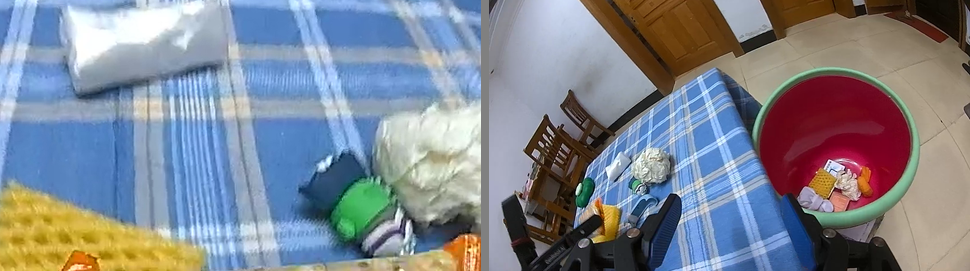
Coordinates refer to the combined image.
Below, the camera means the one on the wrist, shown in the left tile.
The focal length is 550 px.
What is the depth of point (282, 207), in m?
0.214
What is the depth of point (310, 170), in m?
0.228
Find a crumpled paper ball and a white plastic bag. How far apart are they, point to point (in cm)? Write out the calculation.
Crumpled paper ball: at (460, 166), depth ≈ 19.2 cm
White plastic bag: at (143, 45), depth ≈ 22.7 cm
Offset across the image ≈ 13.5 cm
Depth offset = 22.7 − 19.2 = 3.5 cm
Distance = √(offset across the image² + depth offset²) = √(13.5² + 3.5²) = 13.9 cm
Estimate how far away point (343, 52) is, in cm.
28.1
